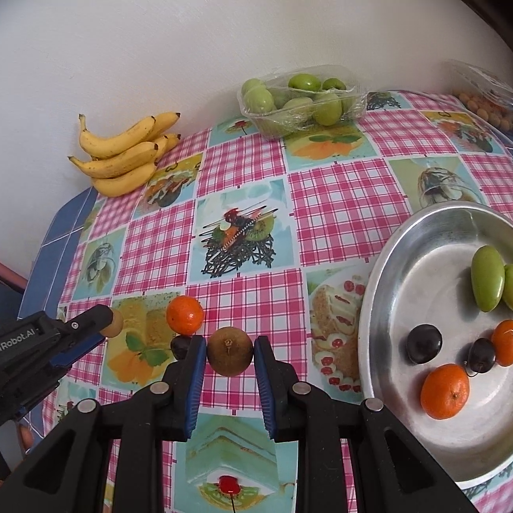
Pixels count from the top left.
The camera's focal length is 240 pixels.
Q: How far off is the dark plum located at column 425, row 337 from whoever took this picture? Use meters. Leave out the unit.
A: 0.126
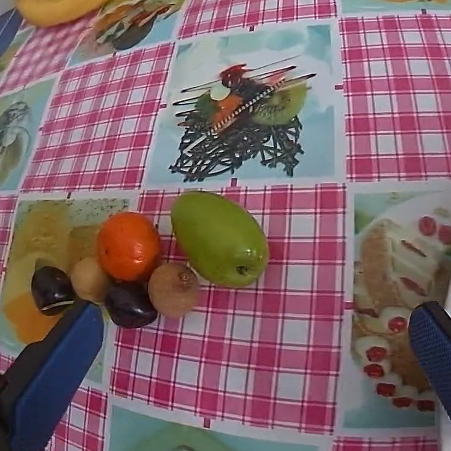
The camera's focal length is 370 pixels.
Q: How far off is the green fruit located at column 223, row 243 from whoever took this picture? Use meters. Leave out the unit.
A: 0.159
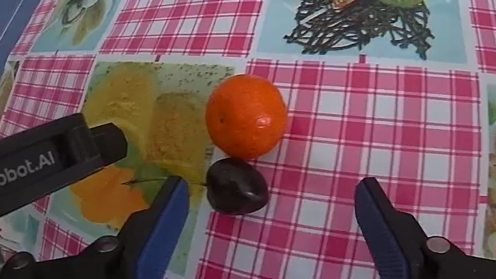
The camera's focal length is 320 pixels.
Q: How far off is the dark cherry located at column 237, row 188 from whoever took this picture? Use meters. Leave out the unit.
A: 0.126
